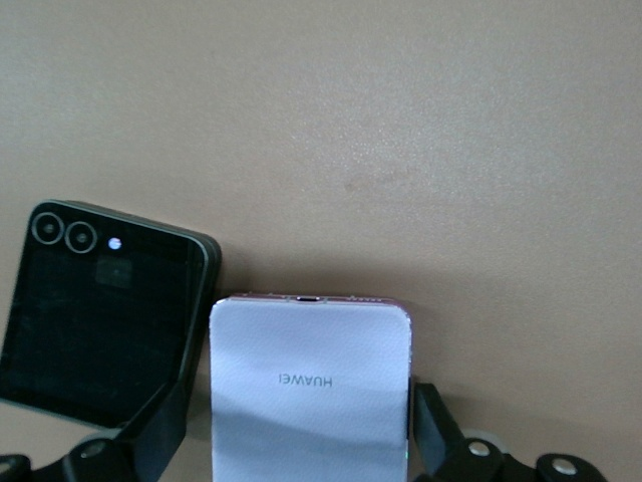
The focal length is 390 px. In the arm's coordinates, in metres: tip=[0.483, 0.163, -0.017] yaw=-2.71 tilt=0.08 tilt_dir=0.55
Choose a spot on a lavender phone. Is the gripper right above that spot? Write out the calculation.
Lavender phone: pixel (311, 387)
Spot straight below the gripper: (299, 392)
Error right in the picture ≈ 0.008 m
Error up in the picture ≈ 0.014 m
Picture right, in the arm's axes = (cos(yaw), sin(yaw)) = (cos(-2.71), sin(-2.71)) = (-0.908, -0.418)
Picture up, in the arm's axes = (-sin(yaw), cos(yaw)) = (0.418, -0.908)
Move = error right * picture right + error up * picture up = 0.008 * (-0.908, -0.418) + 0.014 * (0.418, -0.908) = (-0.001, -0.016) m
New position = tip + move = (0.483, 0.163) + (-0.001, -0.016) = (0.482, 0.147) m
Distance to move = sqrt((-0.001)^2 + (-0.016)^2) = 0.016 m
Lined up (within 0.02 m)? 0.016 < 0.02, so yes
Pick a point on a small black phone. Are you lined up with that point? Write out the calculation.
Small black phone: pixel (101, 311)
Spot straight below the gripper: (299, 392)
Error right in the picture ≈ -0.072 m
Error up in the picture ≈ 0.040 m
Picture right, in the arm's axes = (cos(yaw), sin(yaw)) = (cos(-2.71), sin(-2.71)) = (-0.908, -0.418)
Picture up, in the arm's axes = (-sin(yaw), cos(yaw)) = (0.418, -0.908)
Move = error right * picture right + error up * picture up = -0.072 * (-0.908, -0.418) + 0.040 * (0.418, -0.908) = (0.082, -0.006) m
New position = tip + move = (0.483, 0.163) + (0.082, -0.006) = (0.565, 0.157) m
Distance to move = sqrt(0.082^2 + (-0.006)^2) = 0.082 m
Lined up (within 0.02 m)? 0.082 >= 0.02, so no
